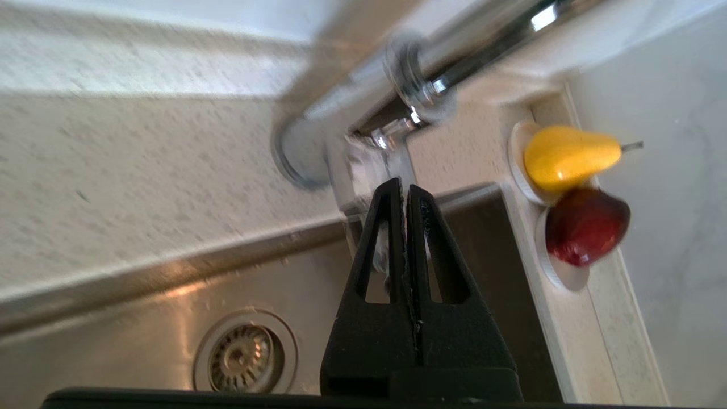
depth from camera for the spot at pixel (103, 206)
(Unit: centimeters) The depth is 18.3 centimeters.
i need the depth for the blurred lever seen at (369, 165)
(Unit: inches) About 8.1 inches from the camera.
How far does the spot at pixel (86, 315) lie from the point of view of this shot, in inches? Roughly 13.2 inches from the viewpoint.
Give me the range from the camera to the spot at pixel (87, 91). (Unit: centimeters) Somewhere near 18.7 centimeters.
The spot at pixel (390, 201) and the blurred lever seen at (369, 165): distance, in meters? Close to 0.088 meters.
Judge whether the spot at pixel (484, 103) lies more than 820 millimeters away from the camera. no
